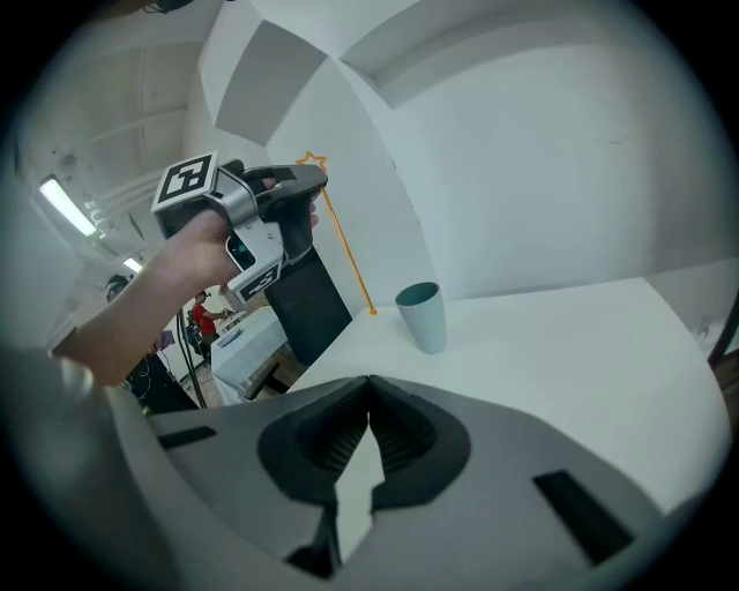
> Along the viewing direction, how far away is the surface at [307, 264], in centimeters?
80 cm.
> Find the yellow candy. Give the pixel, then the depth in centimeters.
I don't see any yellow candy in this image.
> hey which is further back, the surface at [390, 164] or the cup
The surface at [390, 164] is the more distant one.
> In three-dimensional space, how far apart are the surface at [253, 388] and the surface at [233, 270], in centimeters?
That's roughly 79 cm.
